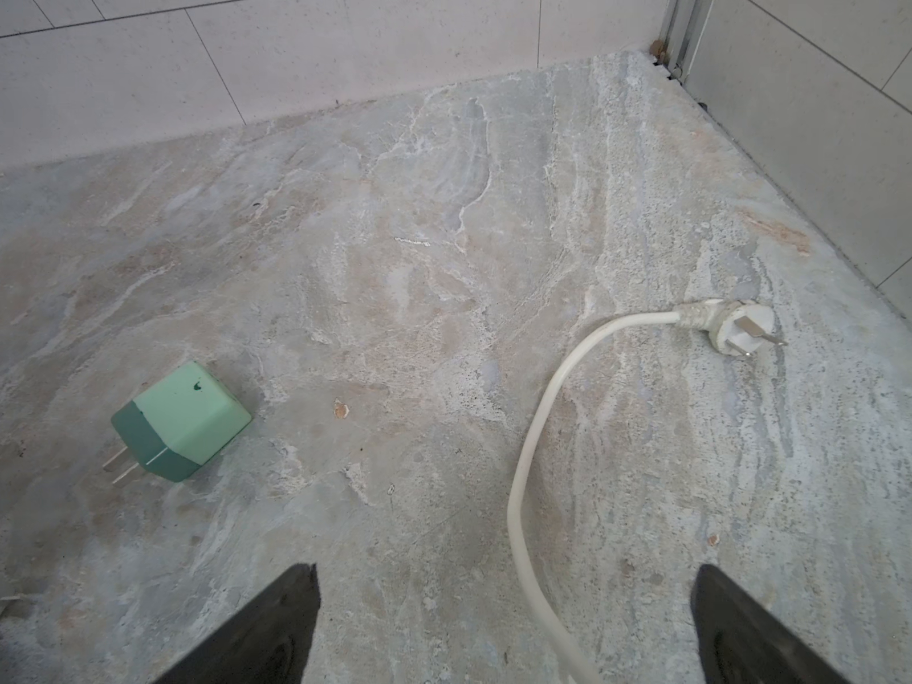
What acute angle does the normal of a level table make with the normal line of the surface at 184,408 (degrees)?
4°
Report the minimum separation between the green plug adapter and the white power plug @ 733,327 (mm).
245 millimeters
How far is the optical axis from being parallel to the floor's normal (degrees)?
34°
